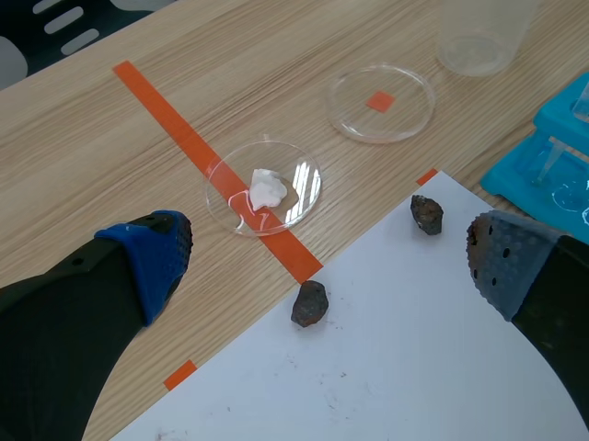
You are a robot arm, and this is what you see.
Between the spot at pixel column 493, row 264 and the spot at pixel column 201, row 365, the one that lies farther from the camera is the spot at pixel column 201, row 365.
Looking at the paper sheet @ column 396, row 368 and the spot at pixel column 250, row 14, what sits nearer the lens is the paper sheet @ column 396, row 368.
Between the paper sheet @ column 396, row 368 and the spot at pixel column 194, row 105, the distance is 28.2 centimeters.
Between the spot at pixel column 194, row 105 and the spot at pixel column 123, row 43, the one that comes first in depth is the spot at pixel column 194, row 105.
